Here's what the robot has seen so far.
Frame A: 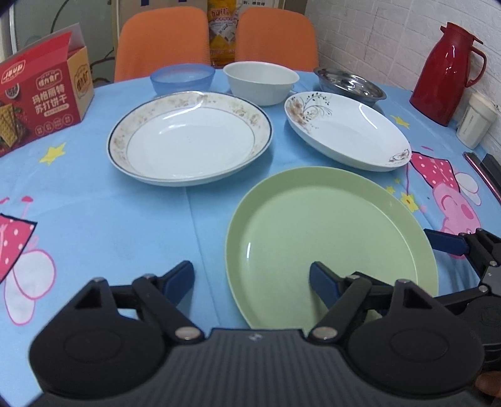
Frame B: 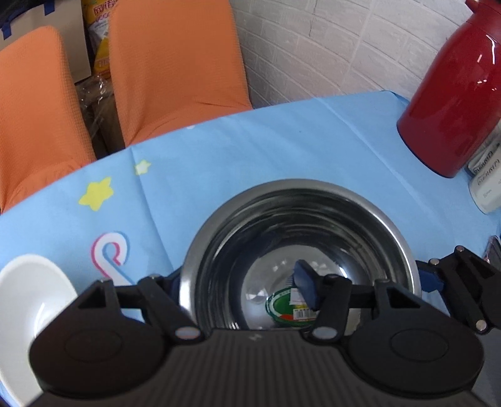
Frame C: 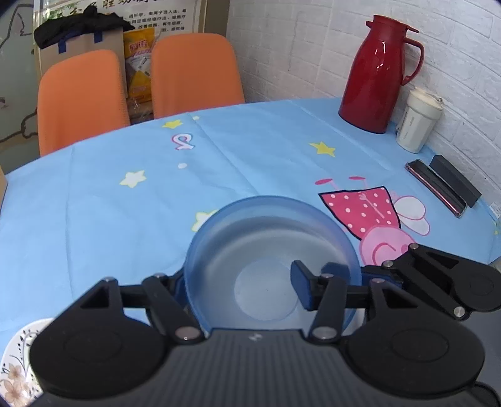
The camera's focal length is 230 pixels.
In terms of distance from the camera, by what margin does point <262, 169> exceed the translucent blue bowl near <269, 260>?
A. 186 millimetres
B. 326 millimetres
A
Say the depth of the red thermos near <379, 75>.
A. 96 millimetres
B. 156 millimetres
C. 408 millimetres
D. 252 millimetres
C
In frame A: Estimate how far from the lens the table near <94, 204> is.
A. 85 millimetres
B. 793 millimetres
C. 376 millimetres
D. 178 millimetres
D
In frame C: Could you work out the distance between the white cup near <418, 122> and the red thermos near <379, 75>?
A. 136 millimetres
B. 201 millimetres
A
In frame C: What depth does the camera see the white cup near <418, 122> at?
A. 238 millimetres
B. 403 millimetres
B
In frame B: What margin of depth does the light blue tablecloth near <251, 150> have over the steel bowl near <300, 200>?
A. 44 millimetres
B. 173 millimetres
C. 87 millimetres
C
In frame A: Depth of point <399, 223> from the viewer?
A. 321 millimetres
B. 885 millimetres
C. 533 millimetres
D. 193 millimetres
D
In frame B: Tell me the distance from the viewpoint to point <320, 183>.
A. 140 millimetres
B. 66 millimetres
A
